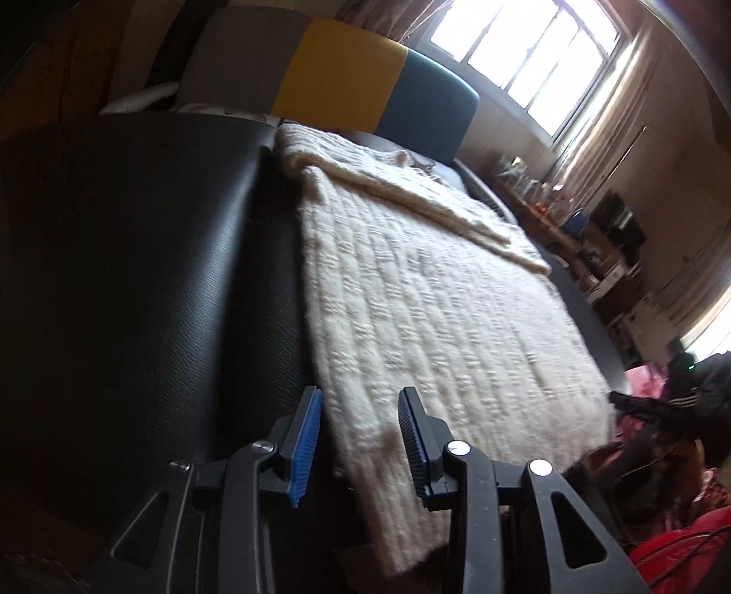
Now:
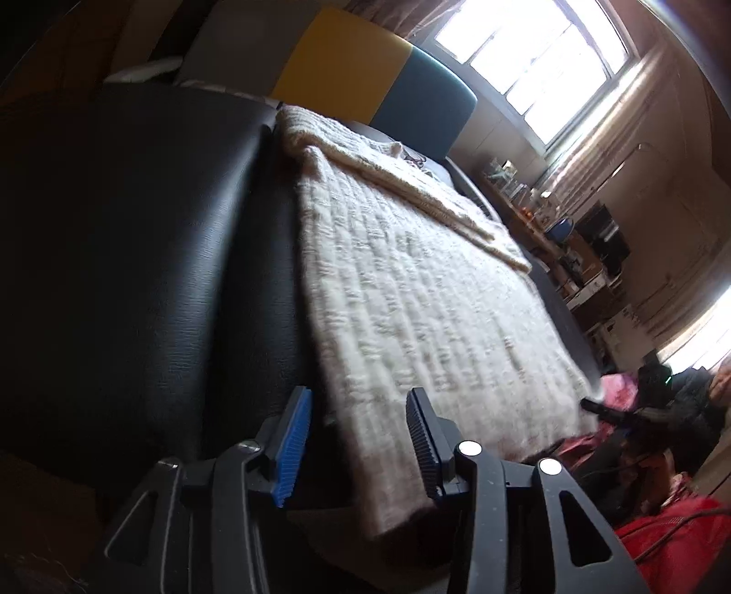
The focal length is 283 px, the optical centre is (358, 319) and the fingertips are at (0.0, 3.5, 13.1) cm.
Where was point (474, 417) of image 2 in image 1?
[496, 447]
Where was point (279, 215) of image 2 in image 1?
[281, 247]
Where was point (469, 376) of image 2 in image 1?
[491, 403]
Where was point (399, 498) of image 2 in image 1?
[416, 540]
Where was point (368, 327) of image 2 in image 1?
[383, 364]
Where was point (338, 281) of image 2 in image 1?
[344, 317]
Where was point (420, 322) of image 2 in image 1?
[436, 352]
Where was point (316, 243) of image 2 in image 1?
[320, 276]
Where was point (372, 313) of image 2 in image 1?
[386, 348]
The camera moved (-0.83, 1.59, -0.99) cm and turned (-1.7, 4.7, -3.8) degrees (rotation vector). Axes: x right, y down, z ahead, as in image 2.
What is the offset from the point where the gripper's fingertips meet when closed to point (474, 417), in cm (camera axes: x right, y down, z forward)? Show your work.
In image 1: (496, 447)
Lens distortion: too large to triangulate
Estimated depth ≈ 16.8 cm
Right of the camera ≈ 7.6 cm
Down from the camera ≈ 6.4 cm
Offset = (right, down, depth) - fingertips = (7.6, 6.4, 16.8) - (0.0, 3.5, 13.1) = (7.6, 2.9, 3.7) cm
Between the fingers? no
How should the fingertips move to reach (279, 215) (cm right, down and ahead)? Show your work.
In image 1: (281, 247)
Lens distortion: too large to triangulate
Estimated depth ≈ 21.0 cm
Right of the camera ≈ -6.3 cm
Down from the camera ≈ -8.3 cm
Offset = (right, down, depth) - fingertips = (-6.3, -8.3, 21.0) - (0.0, 3.5, 13.1) = (-6.3, -11.8, 7.9) cm
Between the fingers? no
